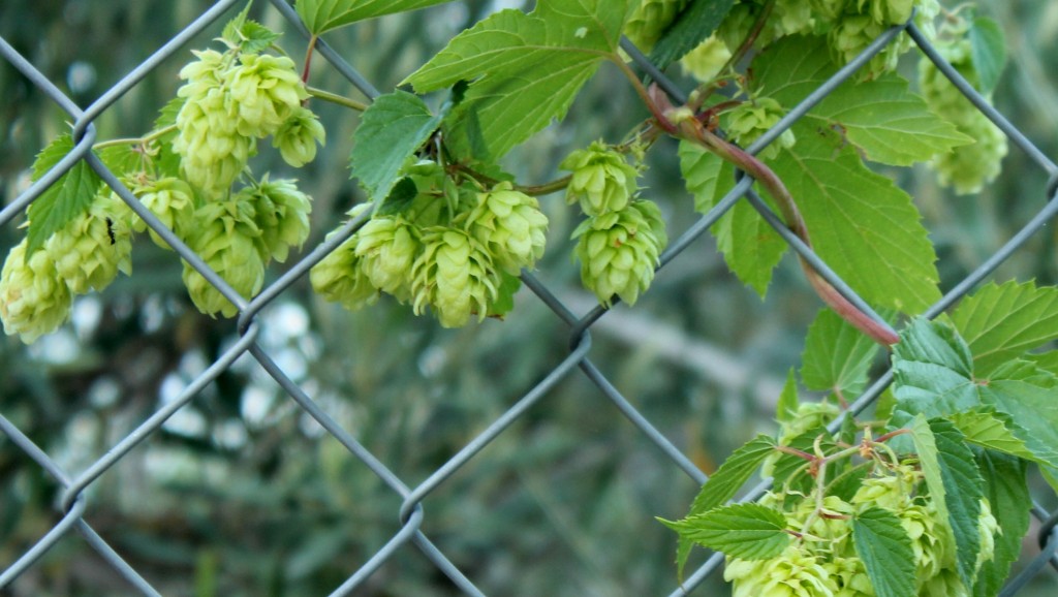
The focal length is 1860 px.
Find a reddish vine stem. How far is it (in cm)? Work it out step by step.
Position in the image: (781, 198)
Opposite edges: (654, 86), (891, 344)
Apparent span = sqrt((891 - 654)^2 + (344 - 86)^2) = 350 px
Physical span: about 8.4 cm
Distance from the camera = focal length * physical span / apparent span = 1860 * 8.4 / 350 = 44.6 cm
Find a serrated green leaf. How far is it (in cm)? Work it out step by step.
Position in the image: (854, 103)
Opposite edges: (755, 59), (971, 142)
Apparent span = sqrt((971 - 755)^2 + (142 - 59)^2) = 231 px
Physical span: about 5.7 cm
Distance from the camera = focal length * physical span / apparent span = 1860 * 5.7 / 231 = 45.9 cm
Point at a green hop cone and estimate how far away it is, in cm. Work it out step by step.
Position in the image: (210, 126)
Opposite edges: (201, 52), (216, 193)
Apparent span = sqrt((216 - 201)^2 + (193 - 52)^2) = 142 px
Physical span: about 3.0 cm
Distance from the camera = focal length * physical span / apparent span = 1860 * 3.0 / 142 = 39.3 cm
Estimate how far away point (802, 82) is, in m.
0.458
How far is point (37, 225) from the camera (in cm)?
40.3
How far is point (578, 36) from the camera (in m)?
0.413
